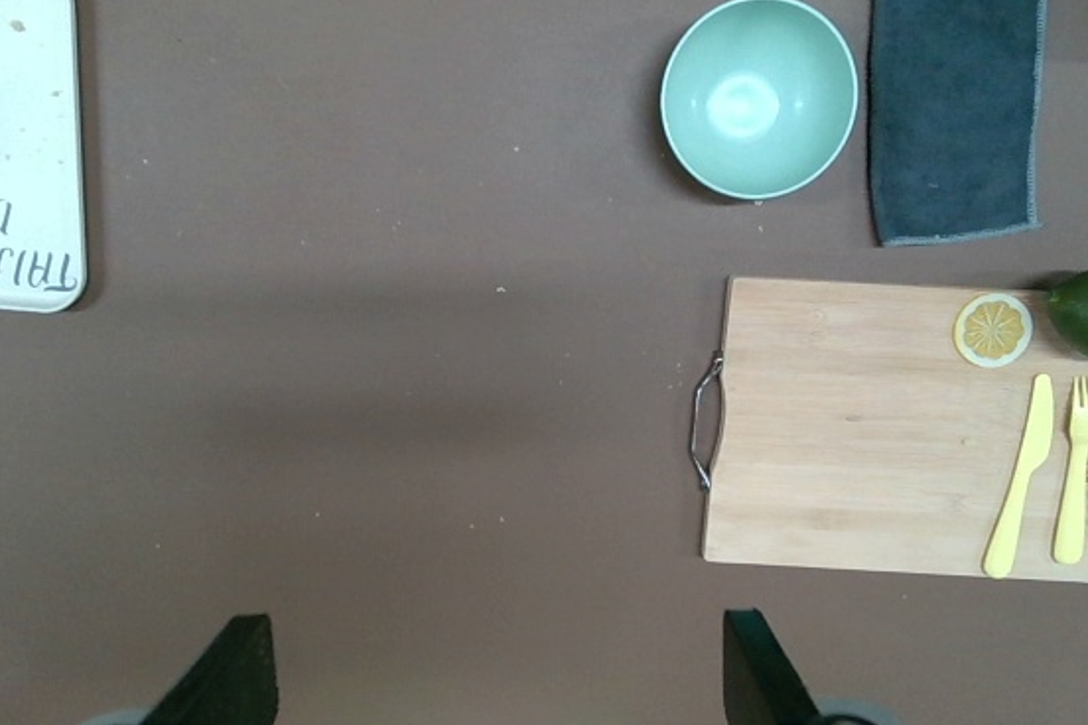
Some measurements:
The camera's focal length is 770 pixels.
### Is the mint-green bowl located at (757, 95) narrow enough to grasp if the fingers open to 20 centimetres? Write 1 for yes and 0 for no.
1

### Image question: is the mint-green bowl located at (757, 95) up or down from the cutting board located at (868, 446)?
up

